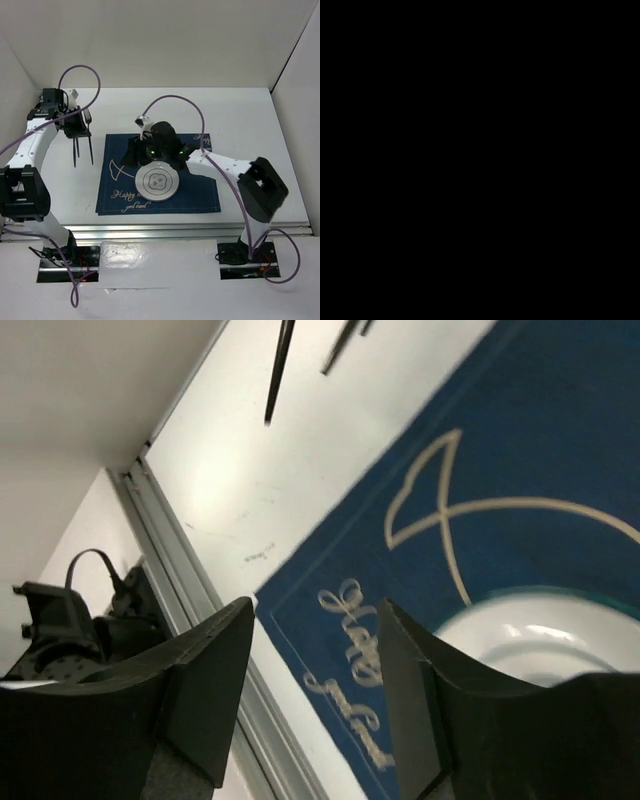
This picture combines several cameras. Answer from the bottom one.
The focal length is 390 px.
Centering the tool tip on the plate at pixel (540, 640) calls for a sideways translation of 13.5 centimeters to the right.
Projected onto the approach axis, the distance from the fingertips to the plate at pixel (540, 640) comes to 3.4 centimeters.
